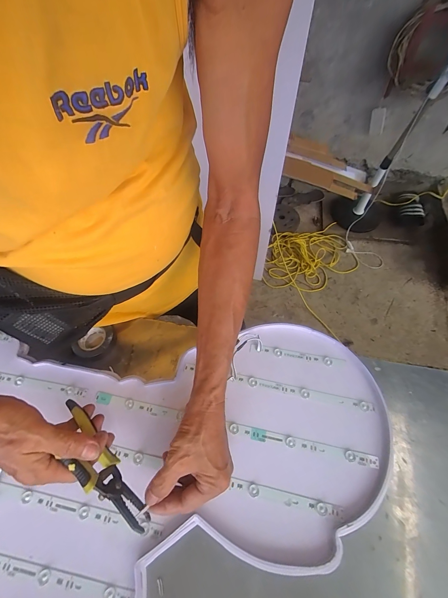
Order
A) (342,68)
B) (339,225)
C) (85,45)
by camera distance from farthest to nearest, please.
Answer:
1. (339,225)
2. (342,68)
3. (85,45)

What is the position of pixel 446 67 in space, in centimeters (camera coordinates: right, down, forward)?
(85.3, -88.7, 104.4)

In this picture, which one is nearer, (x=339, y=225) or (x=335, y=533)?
(x=335, y=533)

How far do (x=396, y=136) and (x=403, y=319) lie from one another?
91.9 cm

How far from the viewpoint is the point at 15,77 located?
0.15 metres

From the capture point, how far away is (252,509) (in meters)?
0.33

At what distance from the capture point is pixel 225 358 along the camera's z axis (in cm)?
31.2

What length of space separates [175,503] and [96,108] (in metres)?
0.37

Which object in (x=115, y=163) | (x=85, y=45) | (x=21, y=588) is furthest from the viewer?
(x=21, y=588)

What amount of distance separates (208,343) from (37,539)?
0.31 meters

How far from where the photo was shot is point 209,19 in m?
0.18

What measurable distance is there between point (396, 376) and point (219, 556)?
33.9 cm

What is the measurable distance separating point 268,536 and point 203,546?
77mm

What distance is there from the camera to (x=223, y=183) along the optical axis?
11.29 inches

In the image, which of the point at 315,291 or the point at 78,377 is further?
the point at 315,291

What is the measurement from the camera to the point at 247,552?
30.9cm

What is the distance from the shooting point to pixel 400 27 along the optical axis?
111.4cm

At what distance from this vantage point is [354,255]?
1592 mm

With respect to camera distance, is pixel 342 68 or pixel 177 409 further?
pixel 342 68

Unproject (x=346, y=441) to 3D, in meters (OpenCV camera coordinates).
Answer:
(0.165, 0.191, 0.366)

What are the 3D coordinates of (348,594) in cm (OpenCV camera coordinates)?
(13.7, 32.6, 30.0)

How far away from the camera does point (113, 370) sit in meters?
0.43

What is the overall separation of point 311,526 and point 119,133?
448mm
